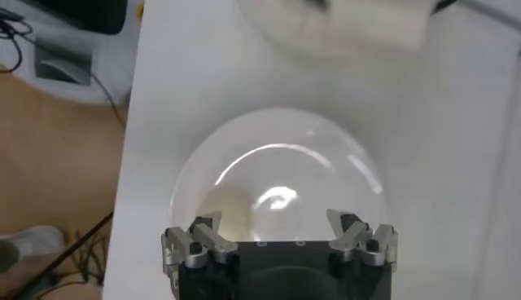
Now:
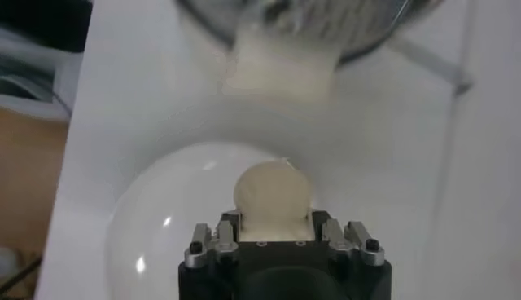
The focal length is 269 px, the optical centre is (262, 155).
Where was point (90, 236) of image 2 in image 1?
[155, 203]
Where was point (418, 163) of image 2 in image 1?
[477, 128]
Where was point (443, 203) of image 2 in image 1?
[503, 170]
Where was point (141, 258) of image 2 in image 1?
hidden
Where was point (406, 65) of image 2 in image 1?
[467, 25]
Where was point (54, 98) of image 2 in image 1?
[93, 81]
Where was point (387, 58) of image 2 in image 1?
[446, 18]
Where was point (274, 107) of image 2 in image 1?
[330, 72]
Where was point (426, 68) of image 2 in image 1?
[489, 26]
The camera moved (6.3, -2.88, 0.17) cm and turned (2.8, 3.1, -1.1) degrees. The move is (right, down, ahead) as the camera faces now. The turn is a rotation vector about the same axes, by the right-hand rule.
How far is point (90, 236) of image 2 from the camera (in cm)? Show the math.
In image 1: (155, 203)
Lens distortion: small
With the camera's turn undone = (155, 203) rotated by (-2.8, -3.1, 1.1) degrees = (136, 216)
Parallax in x = 136 − 90 = 46 px
Pixels from centre = 136 − 262 = -126 px
Depth = (focal length × move right − pixels from centre × move ahead) / parallax = (269 × 6.3 − (-126) × 0.17) / 46 = (1694.7 − (-21.42)) / 46 = 1716.12 / 46 = 37.3 cm
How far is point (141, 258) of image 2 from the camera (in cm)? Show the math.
In image 1: hidden, so can't triangulate
Depth ≈ 37.6 cm
